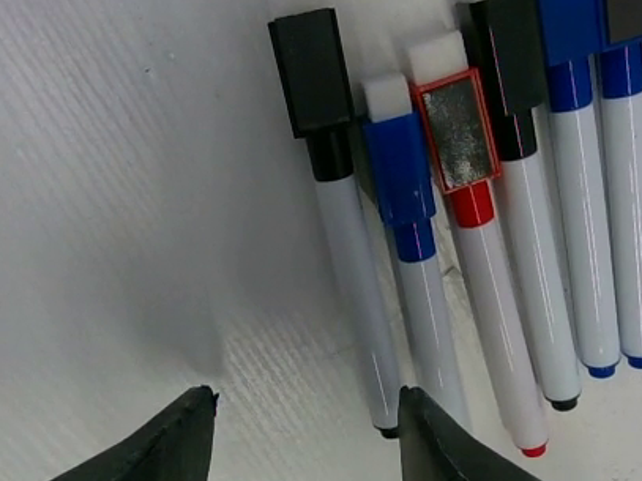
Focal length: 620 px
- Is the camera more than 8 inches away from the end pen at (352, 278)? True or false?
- false
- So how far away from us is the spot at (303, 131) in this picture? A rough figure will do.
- around 5 inches
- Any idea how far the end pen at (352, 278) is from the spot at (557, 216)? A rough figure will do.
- around 2 inches
